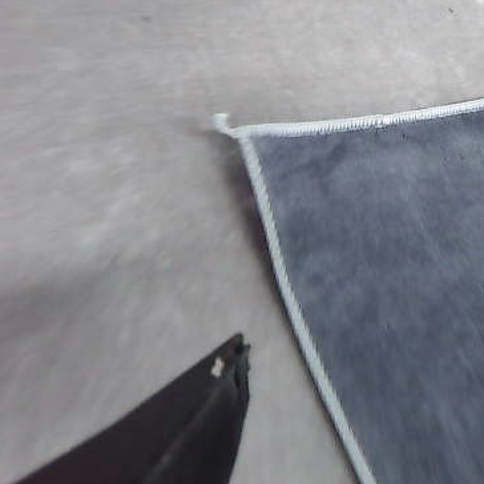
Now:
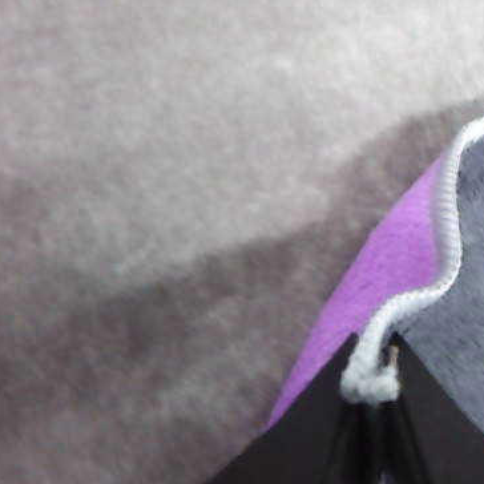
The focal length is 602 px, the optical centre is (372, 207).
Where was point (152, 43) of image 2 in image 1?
[235, 85]
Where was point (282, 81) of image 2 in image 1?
[288, 100]
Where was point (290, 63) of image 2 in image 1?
[292, 93]
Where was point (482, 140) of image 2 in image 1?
[394, 126]
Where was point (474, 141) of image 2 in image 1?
[389, 126]
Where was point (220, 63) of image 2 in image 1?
[261, 92]
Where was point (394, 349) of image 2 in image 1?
on the gripper
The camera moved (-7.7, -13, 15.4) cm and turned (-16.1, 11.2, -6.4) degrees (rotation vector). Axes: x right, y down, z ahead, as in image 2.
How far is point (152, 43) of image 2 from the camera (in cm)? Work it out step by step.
Same point in image 1: (235, 85)
Lens distortion: small
Without the rotation = (235, 85) rotated by (16.1, -11.2, 6.4) degrees = (107, -149)
Parallax in y = -149 − 43 = -192 px
Pixels from centre = -149 − 207 = -356 px
Depth = (focal length × move down − pixels from centre × move ahead) ÷ parallax = (602 × (-13) − (-356) × 15.4) ÷ (-192) = (-7826 − (-5482.4)) ÷ (-192) = -2343.6 ÷ (-192) = 12.2 cm
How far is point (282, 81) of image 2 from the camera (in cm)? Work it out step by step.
Same point in image 1: (288, 100)
Lens distortion: small
Without the rotation = (288, 100) rotated by (16.1, -11.2, 6.4) degrees = (172, -117)
Parallax in y = -117 − 81 = -198 px
Pixels from centre = -117 − 207 = -324 px
Depth = (focal length × move down − pixels from centre × move ahead) ÷ parallax = (602 × (-13) − (-324) × 15.4) ÷ (-198) = (-7826 − (-4989.6)) ÷ (-198) = -2836.4 ÷ (-198) = 14.3 cm
